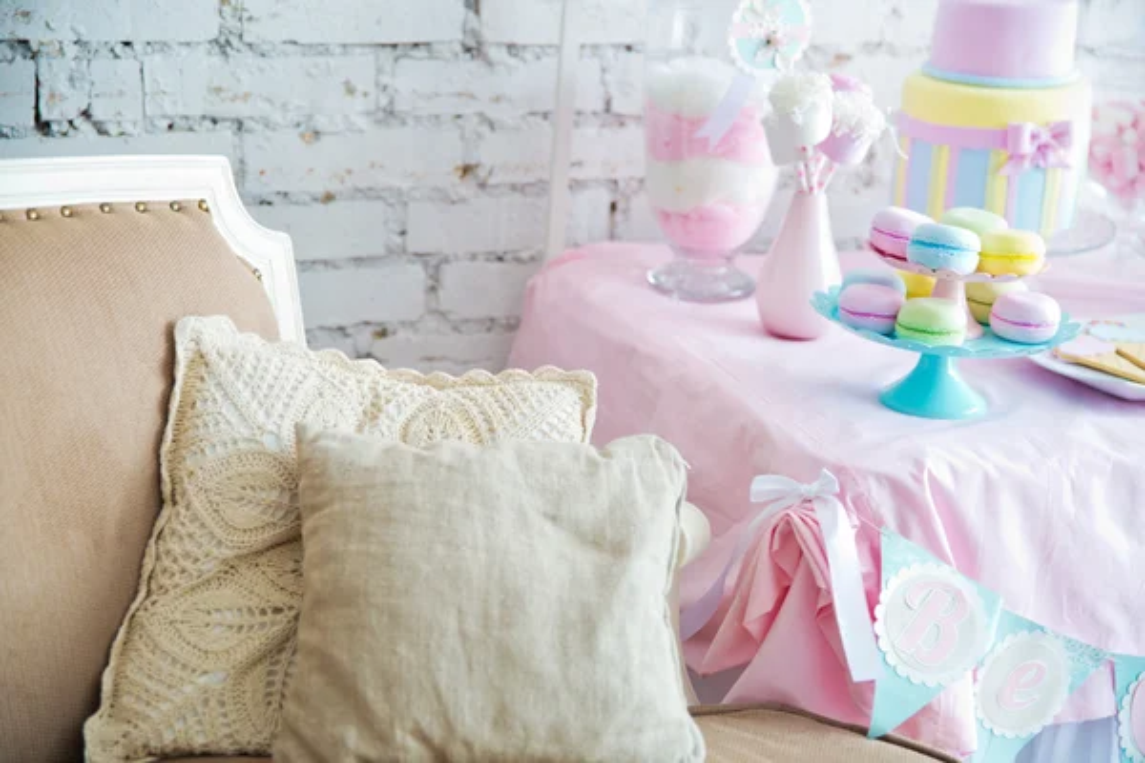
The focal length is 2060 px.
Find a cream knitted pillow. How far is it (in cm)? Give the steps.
Location: (252, 523)
Edge pixels: (88, 756), (397, 371)
Apparent span = √((397 - 88)² + (756 - 371)²) = 494 px
True span ≈ 41.9 cm
Depth = focal length × true span / apparent span = 2060 × 41.9 / 494 = 174.7 cm
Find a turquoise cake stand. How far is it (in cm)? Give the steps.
Location: (939, 365)
Edge pixels: (815, 309), (1077, 334)
Apparent span = √((1077 - 815)² + (334 - 309)²) = 263 px
True span ≈ 24.0 cm
Depth = focal length × true span / apparent span = 2060 × 24.0 / 263 = 188.0 cm
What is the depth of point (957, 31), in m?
2.114
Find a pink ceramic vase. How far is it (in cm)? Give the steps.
Location: (798, 269)
Edge pixels: (785, 338), (813, 193)
Apparent span = √((813 - 785)² + (338 - 193)²) = 148 px
True span ≈ 14.6 cm
Depth = focal length × true span / apparent span = 2060 × 14.6 / 148 = 203.2 cm
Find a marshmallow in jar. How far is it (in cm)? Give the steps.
Location: (701, 164)
Edge pixels: (684, 58), (724, 254)
Apparent span = √((724 - 684)² + (254 - 58)²) = 200 px
True span ≈ 20.6 cm
Depth = focal length × true span / apparent span = 2060 × 20.6 / 200 = 212.2 cm
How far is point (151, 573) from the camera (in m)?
1.743
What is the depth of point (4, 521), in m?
1.671
